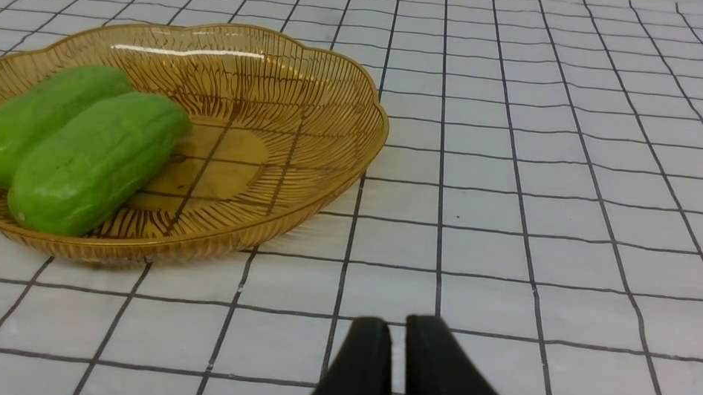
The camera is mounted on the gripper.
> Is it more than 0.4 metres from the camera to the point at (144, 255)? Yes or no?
no
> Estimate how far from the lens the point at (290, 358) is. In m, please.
0.301 metres
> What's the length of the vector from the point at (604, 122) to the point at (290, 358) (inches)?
12.4 inches
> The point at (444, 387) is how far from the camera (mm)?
89 millimetres
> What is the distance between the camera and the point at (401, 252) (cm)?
36.4 centimetres
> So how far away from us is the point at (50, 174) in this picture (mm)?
332 millimetres
